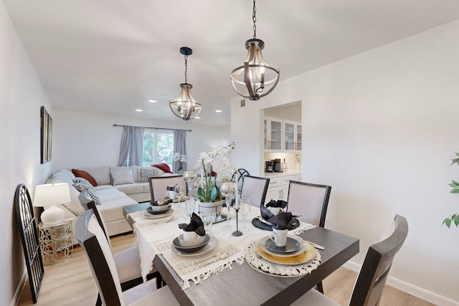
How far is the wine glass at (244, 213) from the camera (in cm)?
145.6
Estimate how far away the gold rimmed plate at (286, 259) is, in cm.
102.7
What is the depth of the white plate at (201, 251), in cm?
112.4
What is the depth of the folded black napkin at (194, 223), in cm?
112.2
